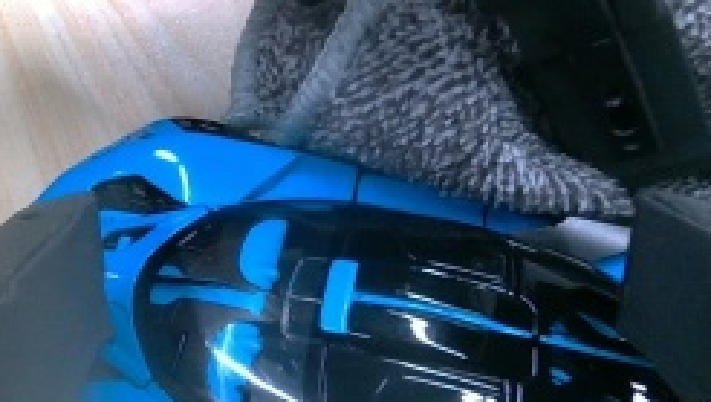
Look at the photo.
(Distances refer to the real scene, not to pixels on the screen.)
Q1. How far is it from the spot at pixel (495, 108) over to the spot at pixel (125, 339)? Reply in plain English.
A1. The straight-line distance between the spot at pixel (495, 108) and the spot at pixel (125, 339) is 72 millimeters.

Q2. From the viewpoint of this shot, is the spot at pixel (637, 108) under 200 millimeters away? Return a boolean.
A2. True

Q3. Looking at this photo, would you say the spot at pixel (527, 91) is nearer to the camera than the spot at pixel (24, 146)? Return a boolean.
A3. True

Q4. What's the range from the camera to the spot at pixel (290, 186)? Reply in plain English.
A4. The photo places the spot at pixel (290, 186) at a depth of 112 millimeters.

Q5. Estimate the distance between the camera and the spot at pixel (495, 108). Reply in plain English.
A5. The distance from the camera to the spot at pixel (495, 108) is 113 millimeters.

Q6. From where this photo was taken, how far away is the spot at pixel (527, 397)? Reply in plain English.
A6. From where the picture was taken, the spot at pixel (527, 397) is about 95 millimeters away.

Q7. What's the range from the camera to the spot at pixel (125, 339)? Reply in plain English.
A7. The distance from the camera to the spot at pixel (125, 339) comes out to 85 millimeters.

